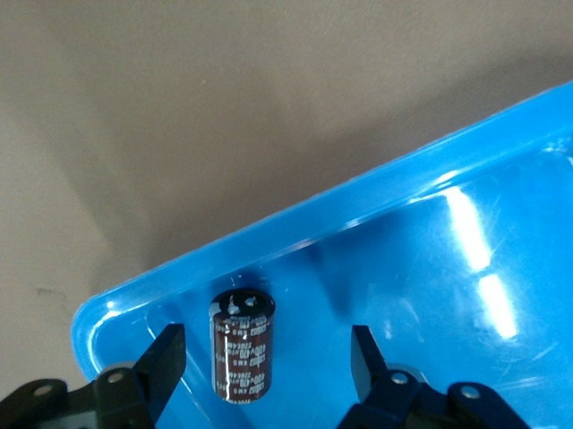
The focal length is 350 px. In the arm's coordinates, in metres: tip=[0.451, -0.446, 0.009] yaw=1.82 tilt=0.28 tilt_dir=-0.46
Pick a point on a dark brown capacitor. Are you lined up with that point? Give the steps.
Dark brown capacitor: at (242, 350)
Where the gripper would land: (267, 349)
Error right in the image: about -0.008 m
Error up in the image: about 0.008 m
Image right, in the arm's axes = (cos(yaw), sin(yaw)) = (cos(1.82), sin(1.82)) = (-0.247, 0.969)
Image up, in the arm's axes = (-sin(yaw), cos(yaw)) = (-0.969, -0.247)
Move = error right * image right + error up * image up = -0.008 * (-0.247, 0.969) + 0.008 * (-0.969, -0.247) = (-0.006, -0.010) m
New position = tip + move = (0.451, -0.446) + (-0.006, -0.010) = (0.445, -0.456) m
Distance to move = sqrt((-0.006)^2 + (-0.010)^2) = 0.012 m
Lined up (within 0.02 m)? 0.012 < 0.02, so yes
